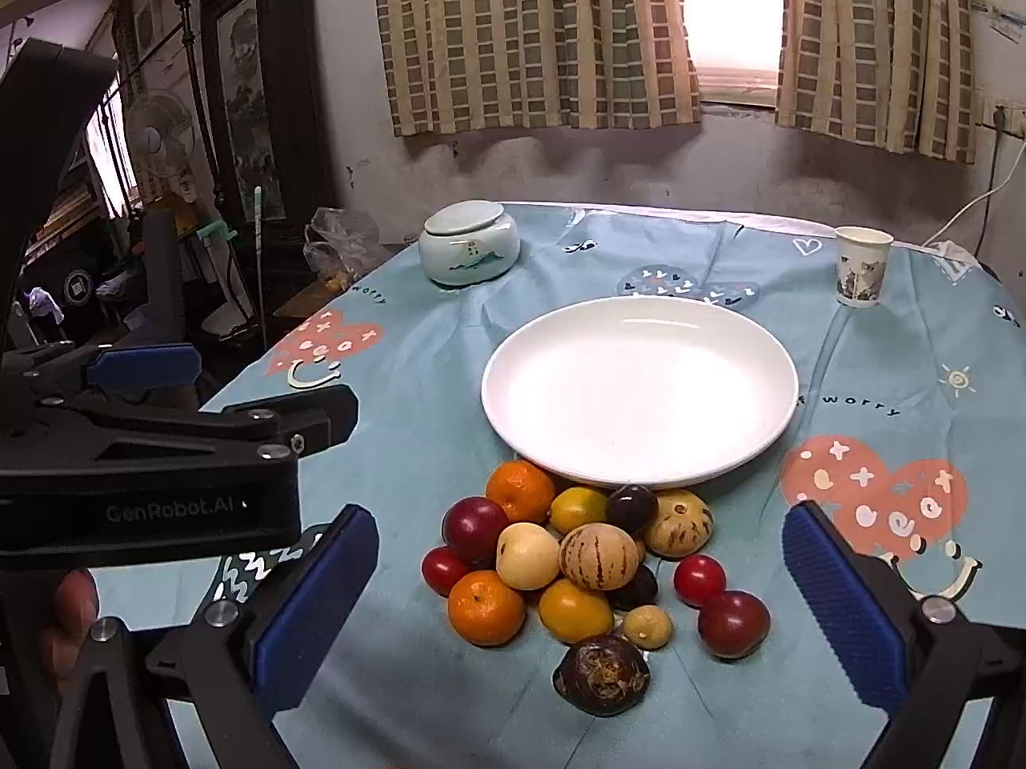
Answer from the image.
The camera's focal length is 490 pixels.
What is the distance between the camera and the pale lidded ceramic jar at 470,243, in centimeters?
58.2 cm

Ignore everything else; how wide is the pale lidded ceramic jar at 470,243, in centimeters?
13.0 cm

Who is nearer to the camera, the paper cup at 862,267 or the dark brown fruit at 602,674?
the dark brown fruit

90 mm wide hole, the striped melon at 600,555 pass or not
yes

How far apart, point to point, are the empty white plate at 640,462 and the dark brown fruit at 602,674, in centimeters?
16.6 cm

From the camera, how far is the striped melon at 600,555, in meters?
0.234 m

